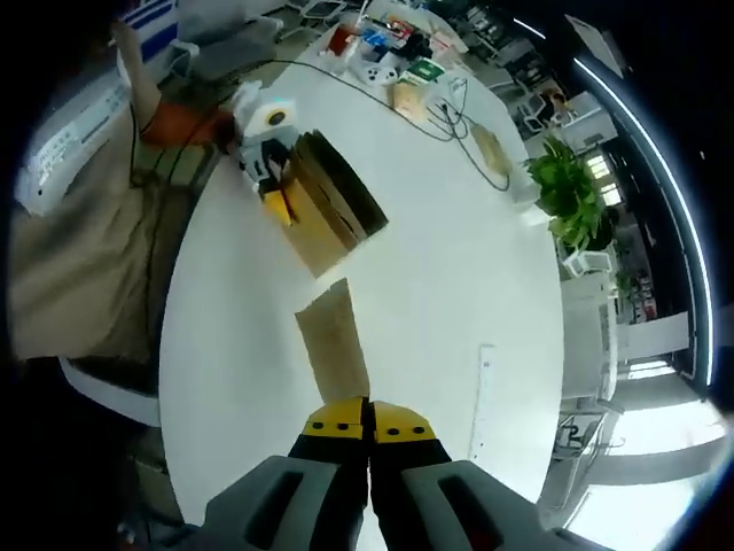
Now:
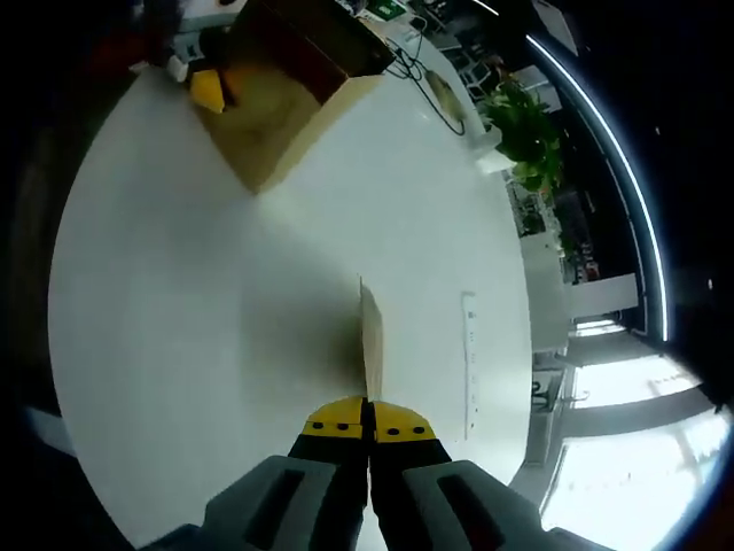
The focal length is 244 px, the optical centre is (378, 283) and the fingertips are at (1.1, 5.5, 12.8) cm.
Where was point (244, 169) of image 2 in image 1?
[308, 260]
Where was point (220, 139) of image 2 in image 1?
[290, 236]
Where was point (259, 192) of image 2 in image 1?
[320, 275]
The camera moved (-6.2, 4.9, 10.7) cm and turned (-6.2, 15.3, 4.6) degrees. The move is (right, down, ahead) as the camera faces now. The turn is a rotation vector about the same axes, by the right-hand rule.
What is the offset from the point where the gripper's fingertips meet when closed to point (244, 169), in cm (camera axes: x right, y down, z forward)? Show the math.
Match in image 1: (308, 260)
Lens distortion: too large to triangulate
Depth ≈ 17.5 cm
Right of the camera ≈ -11.9 cm
Down from the camera ≈ -10.1 cm
Offset = (right, down, depth) - fingertips = (-11.9, -10.1, 17.5) - (1.1, 5.5, 12.8) = (-13.0, -15.6, 4.7) cm
Between the fingers? no
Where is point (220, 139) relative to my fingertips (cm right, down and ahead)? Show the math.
Match in image 1: (290, 236)
Lens distortion: too large to triangulate
Depth ≈ 16.0 cm
Right of the camera ≈ -14.6 cm
Down from the camera ≈ -13.3 cm
Offset = (right, down, depth) - fingertips = (-14.6, -13.3, 16.0) - (1.1, 5.5, 12.8) = (-15.7, -18.8, 3.2) cm
Between the fingers? no
